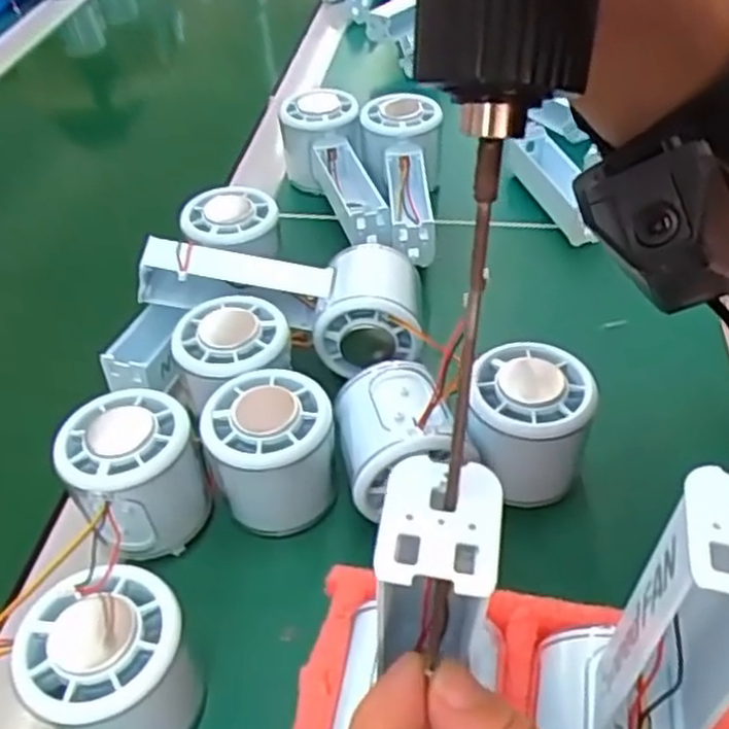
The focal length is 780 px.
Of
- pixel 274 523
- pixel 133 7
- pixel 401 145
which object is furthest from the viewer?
pixel 133 7

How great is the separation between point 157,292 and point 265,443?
12.8 cm

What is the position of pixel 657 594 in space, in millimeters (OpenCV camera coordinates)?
(70, 55, 185)

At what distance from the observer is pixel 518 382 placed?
343 mm

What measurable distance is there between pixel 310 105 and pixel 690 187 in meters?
0.436

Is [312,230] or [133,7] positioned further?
[133,7]

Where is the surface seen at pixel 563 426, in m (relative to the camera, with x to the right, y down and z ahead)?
(0.084, 0.026, 0.327)

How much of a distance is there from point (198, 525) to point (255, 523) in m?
0.028

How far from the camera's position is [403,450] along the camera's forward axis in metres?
0.322

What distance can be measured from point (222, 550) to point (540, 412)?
6.24 inches

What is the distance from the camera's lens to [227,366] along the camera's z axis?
0.366m

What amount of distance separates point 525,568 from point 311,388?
0.124m

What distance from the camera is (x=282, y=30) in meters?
1.358

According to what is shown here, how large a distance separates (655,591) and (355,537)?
0.650 feet

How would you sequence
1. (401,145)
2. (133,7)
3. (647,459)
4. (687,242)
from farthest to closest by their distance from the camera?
(133,7)
(401,145)
(647,459)
(687,242)

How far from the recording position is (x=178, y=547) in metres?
0.357

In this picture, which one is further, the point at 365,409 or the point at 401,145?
the point at 401,145

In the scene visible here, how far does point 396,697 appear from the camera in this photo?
0.598ft

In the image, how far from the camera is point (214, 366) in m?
0.365

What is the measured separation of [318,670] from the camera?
272mm

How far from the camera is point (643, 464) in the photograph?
38.9 cm

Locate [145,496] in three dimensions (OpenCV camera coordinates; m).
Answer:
(-0.092, 0.055, 0.325)

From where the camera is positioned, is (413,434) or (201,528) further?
(201,528)
